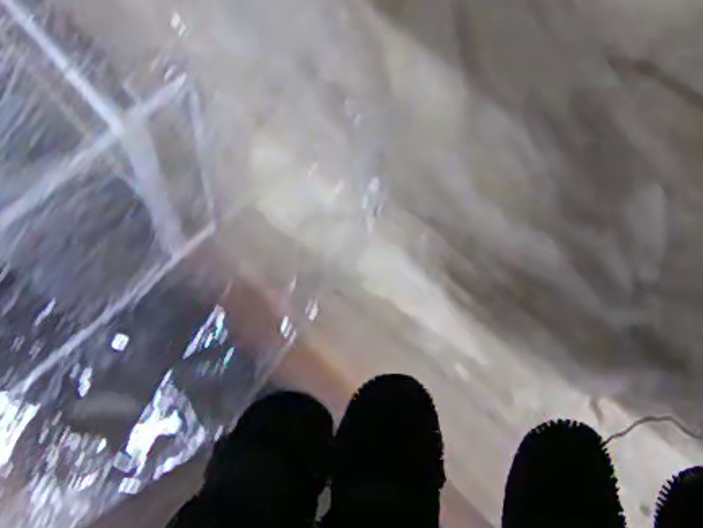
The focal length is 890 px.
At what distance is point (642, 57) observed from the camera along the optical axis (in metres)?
0.103

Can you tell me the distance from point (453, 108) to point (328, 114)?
53 mm

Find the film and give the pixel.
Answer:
[33,251]

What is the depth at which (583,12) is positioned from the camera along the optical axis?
106 mm

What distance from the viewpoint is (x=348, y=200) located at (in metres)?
0.231

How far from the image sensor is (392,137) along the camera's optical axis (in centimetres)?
18.2

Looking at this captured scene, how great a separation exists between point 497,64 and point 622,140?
22 mm

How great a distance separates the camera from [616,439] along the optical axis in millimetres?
210

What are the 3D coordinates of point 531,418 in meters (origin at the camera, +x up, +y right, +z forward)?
(-0.043, 0.051, 0.257)

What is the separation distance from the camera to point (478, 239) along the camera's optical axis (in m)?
0.184

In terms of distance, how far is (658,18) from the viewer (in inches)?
3.80

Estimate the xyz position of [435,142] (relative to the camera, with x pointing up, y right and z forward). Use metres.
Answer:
(0.023, 0.016, 0.166)

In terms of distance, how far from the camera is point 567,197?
5.58 inches

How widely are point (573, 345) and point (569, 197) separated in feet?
0.175
